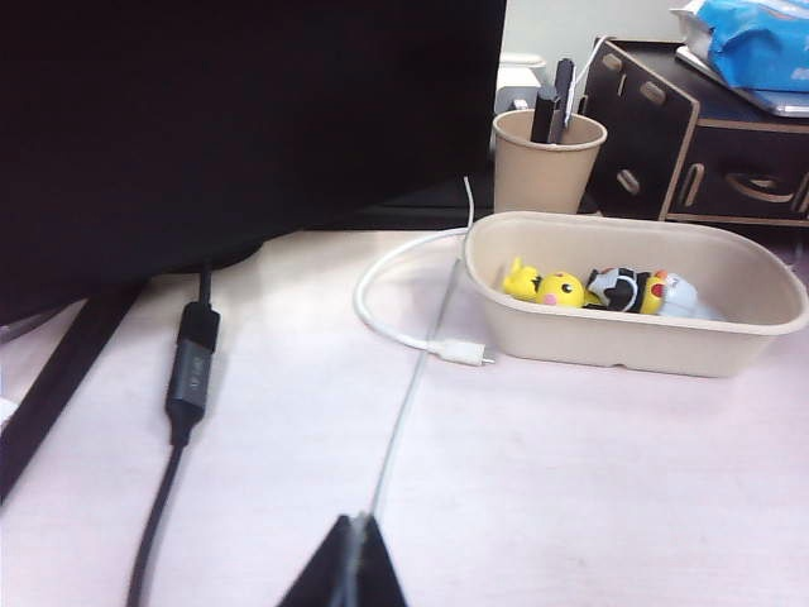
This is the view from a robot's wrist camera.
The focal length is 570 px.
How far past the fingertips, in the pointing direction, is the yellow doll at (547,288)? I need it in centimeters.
24.2 cm
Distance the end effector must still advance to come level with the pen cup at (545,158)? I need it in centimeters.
30.1 cm
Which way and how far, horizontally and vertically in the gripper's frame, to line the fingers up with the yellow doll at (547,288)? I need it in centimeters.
Right 8.6 cm, down 7.9 cm
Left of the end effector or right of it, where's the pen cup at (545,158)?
Right
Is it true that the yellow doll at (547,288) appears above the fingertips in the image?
Yes
